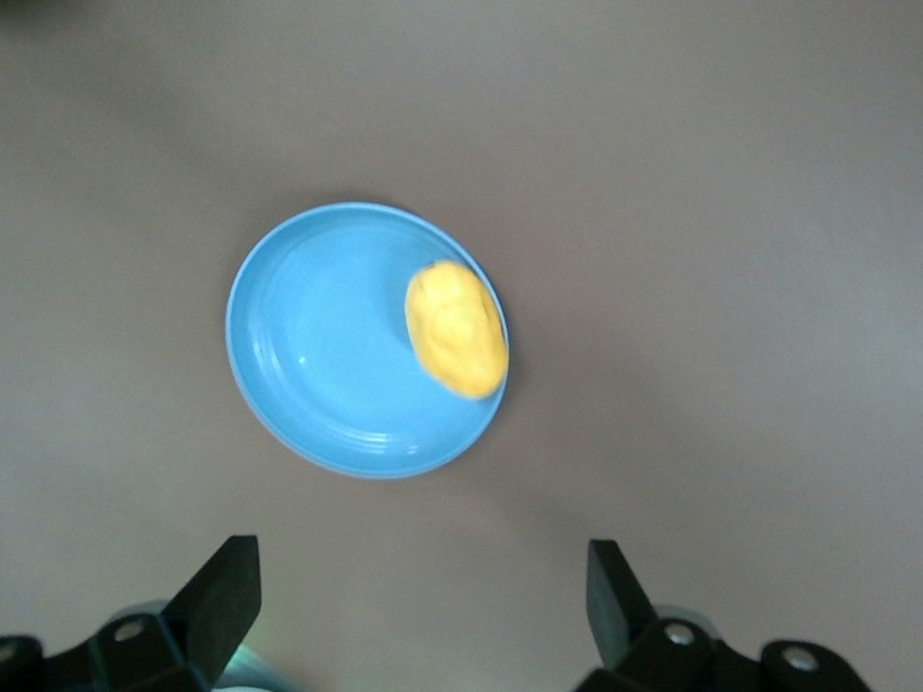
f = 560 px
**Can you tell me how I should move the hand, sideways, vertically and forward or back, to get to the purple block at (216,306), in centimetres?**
Purple block not found

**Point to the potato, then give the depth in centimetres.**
(457,329), 33 centimetres

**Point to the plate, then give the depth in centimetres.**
(339,381), 40 centimetres

